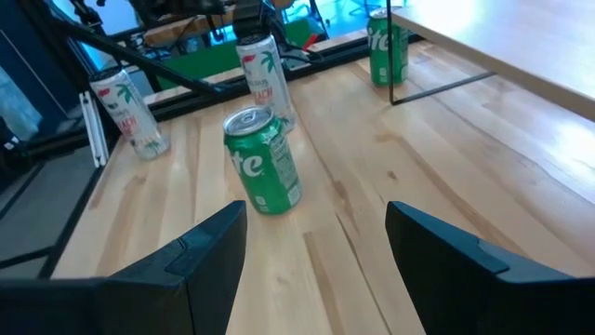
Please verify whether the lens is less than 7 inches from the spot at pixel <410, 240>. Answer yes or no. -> yes
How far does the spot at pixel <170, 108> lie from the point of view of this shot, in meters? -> 0.651 meters
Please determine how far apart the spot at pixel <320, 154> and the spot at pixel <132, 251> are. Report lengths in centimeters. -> 27.9 centimeters
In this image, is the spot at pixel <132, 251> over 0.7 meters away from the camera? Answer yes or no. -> no
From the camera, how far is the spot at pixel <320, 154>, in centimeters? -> 44.2 centimeters
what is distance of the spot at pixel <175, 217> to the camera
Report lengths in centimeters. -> 40.9 centimeters
